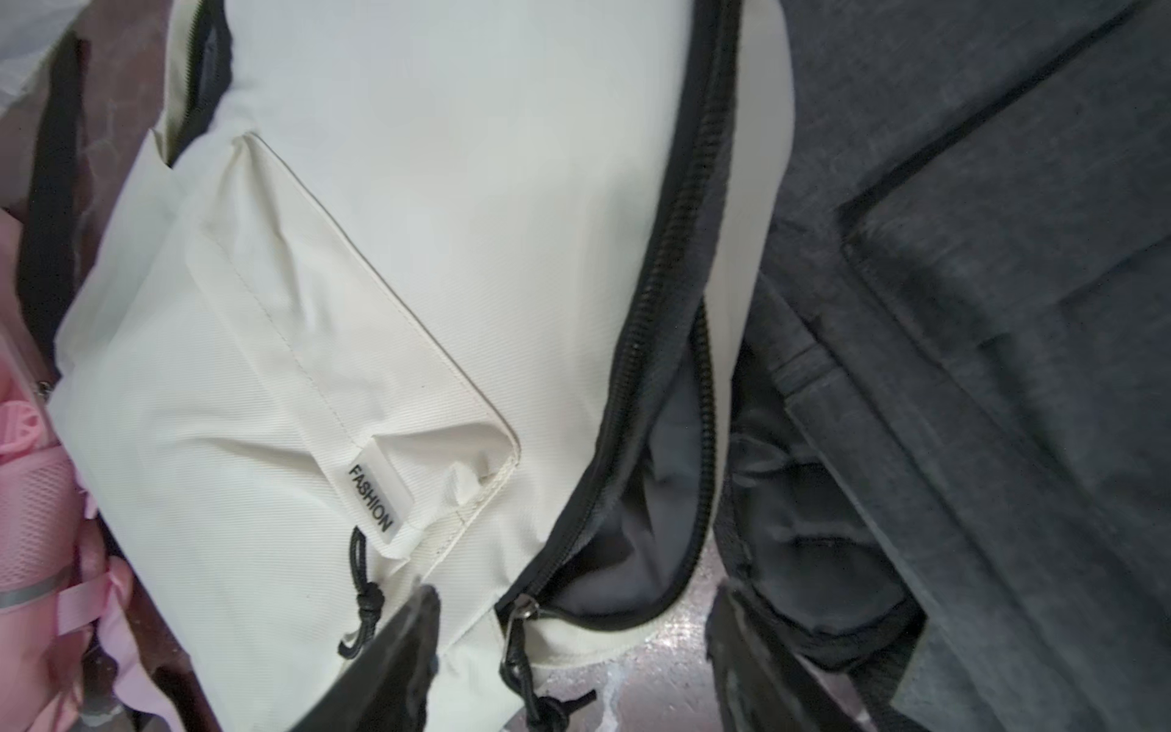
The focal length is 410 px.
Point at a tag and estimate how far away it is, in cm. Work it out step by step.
Position in the image: (376, 481)
Edge pixels: (358, 459), (401, 527)
Size in pixels = sqrt((401 - 358)^2 + (527 - 459)^2) = 80 px
Actual size: about 3.1 cm
Depth = focal length * actual size / size in pixels = 410 * 3.1 / 80 = 15.9 cm
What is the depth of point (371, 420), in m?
0.167
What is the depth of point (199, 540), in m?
0.222
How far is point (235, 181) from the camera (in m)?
0.199
